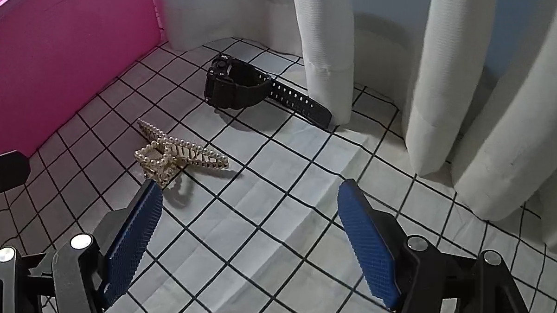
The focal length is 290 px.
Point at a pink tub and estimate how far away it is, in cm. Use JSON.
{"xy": [48, 37], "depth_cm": 25.7}
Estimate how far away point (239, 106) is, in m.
0.287
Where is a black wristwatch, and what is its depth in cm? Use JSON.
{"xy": [237, 86], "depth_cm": 27.3}
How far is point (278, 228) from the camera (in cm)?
22.3
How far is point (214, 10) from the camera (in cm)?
37.1
